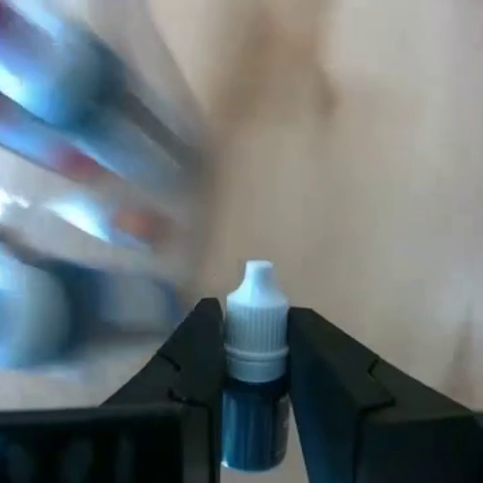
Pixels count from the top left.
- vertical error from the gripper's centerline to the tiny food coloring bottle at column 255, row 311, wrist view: 1.2cm up
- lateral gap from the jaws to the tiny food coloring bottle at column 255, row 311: 0.3cm left
